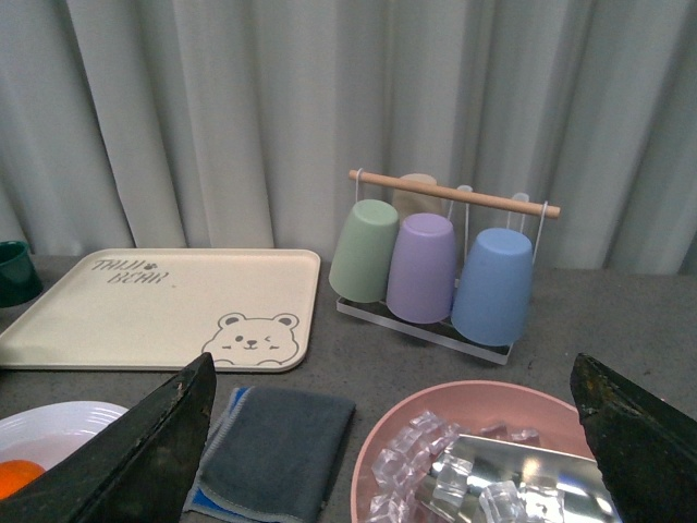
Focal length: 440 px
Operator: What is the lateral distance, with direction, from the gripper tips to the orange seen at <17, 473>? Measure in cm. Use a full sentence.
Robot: Relative to the jaws, the side-to-side position of the orange seen at <17, 473> is 28 centimeters left.
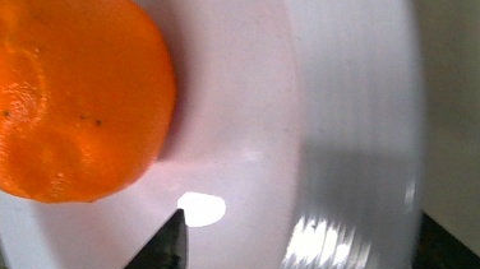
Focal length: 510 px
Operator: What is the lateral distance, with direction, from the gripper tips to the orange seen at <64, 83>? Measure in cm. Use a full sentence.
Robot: Relative to the jaws, the side-to-side position of the orange seen at <64, 83> is 6 centimeters left.
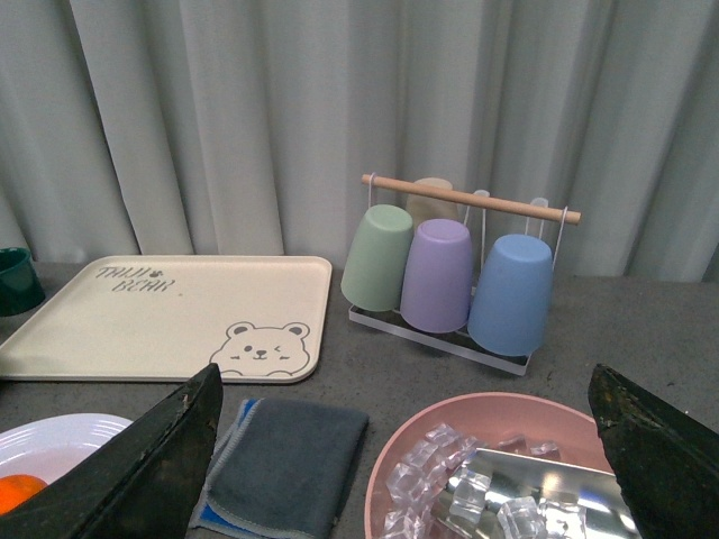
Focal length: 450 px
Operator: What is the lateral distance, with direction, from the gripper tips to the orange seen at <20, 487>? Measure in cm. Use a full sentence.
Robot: Relative to the jaws, the side-to-side position of the orange seen at <20, 487> is 27 centimeters left.
